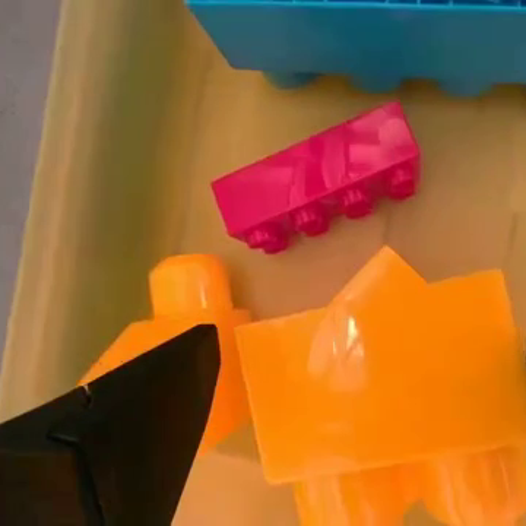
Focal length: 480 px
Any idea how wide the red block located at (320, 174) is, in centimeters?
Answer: ~2.7cm
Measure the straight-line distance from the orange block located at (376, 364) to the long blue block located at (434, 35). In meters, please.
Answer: ~0.089m
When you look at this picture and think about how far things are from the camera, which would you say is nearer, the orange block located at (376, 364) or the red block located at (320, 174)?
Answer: The orange block
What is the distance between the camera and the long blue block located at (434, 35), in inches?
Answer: ~5.0in
